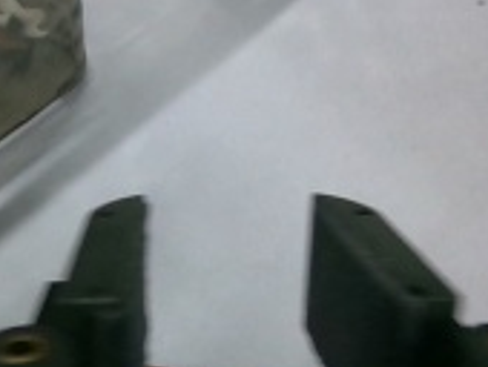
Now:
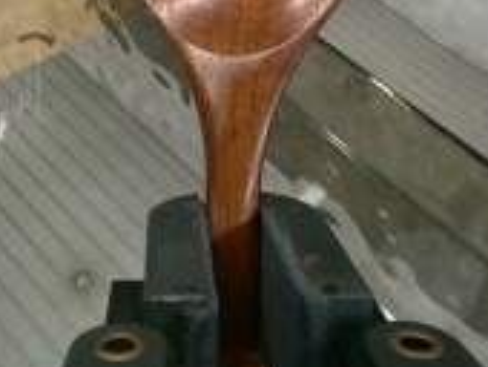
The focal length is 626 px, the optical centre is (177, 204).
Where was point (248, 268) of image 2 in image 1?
moved
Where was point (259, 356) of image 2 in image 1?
on the gripper
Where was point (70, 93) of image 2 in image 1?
out of view
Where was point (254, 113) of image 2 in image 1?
out of view
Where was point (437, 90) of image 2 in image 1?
out of view
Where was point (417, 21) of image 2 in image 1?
out of view
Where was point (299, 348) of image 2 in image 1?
on the gripper
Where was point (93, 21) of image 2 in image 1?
out of view
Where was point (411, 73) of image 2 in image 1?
out of view
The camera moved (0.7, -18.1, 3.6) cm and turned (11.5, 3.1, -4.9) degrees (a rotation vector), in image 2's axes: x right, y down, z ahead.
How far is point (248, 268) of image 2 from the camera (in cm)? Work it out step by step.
Same point in image 1: it moved, so can't triangulate
Depth: about 9.4 cm
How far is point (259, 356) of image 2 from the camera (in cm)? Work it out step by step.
Same point in image 1: it moves with the camera, so can't triangulate
Depth: about 9.3 cm
